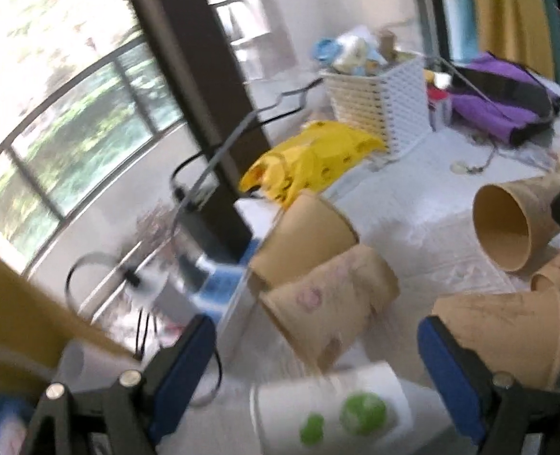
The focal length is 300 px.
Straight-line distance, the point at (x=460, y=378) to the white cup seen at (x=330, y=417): 0.083 meters.
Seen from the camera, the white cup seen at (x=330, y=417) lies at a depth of 0.125 meters.
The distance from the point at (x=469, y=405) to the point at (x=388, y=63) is 0.339 meters.
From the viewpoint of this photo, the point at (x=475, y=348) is 0.122 meters away.
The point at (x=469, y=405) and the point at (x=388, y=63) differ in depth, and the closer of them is the point at (x=469, y=405).
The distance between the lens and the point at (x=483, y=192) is 0.195 meters.
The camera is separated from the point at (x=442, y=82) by 0.352 meters.
